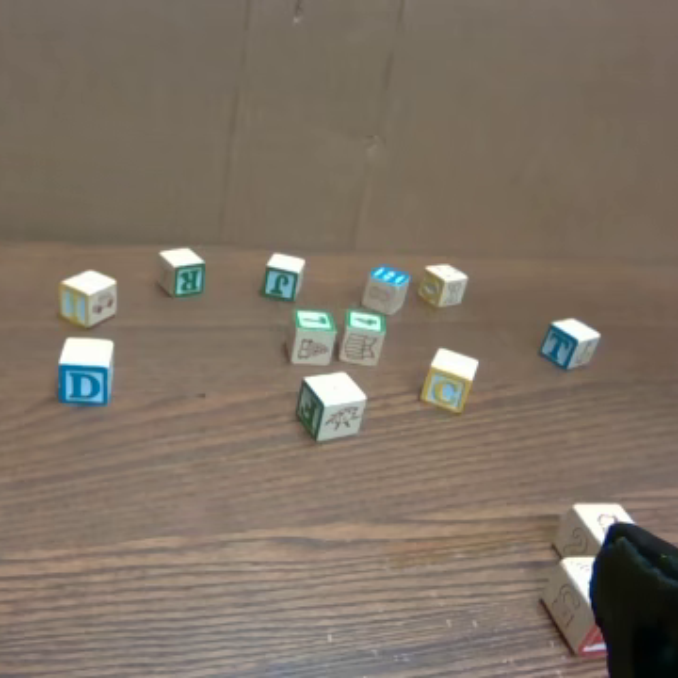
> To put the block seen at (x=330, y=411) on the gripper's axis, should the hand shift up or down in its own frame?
Down
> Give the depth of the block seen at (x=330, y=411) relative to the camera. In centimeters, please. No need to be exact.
37 cm
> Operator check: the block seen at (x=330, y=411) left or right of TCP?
Right
